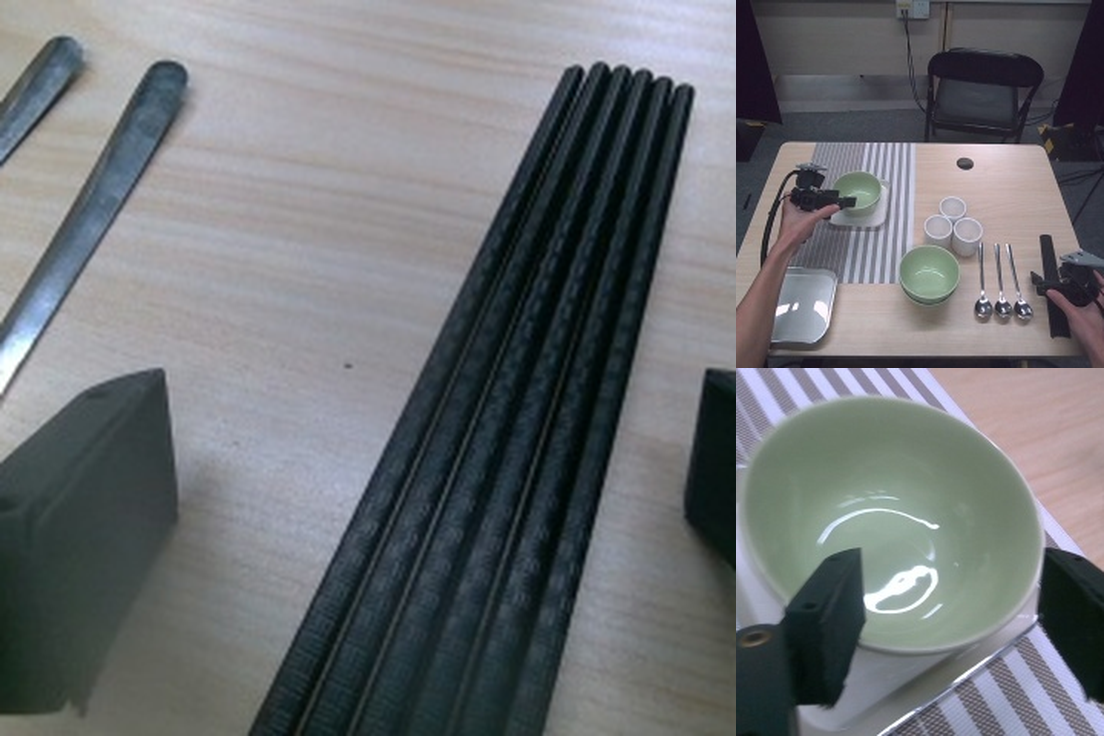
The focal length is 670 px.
Looking at this photo, is pixel 265,342 or pixel 375,62 farther from where the picture was taken?
=> My answer is pixel 375,62.
Pixel 151,173 to the sticks at 507,415, how far, in centimetres?
=> About 8.7 centimetres, straight-line.
How much distance separates the camera from the sticks at 507,415, in centimetres?
=> 10.5 centimetres.
